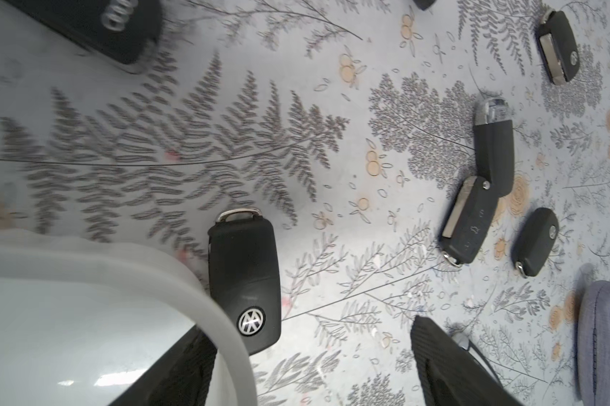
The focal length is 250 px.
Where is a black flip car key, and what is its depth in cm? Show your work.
Pixel: (558, 46)
Opposite edges: (546, 12), (569, 80)
Apparent span = √((569 − 546)² + (80 − 12)²) = 72 px
Physical span ≈ 6.9 cm
Distance from the camera = focal length × physical span ÷ apparent span = 250 × 6.9 ÷ 72 = 24.0 cm
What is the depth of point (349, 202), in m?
0.16
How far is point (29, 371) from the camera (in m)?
0.10
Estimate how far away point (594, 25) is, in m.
0.30
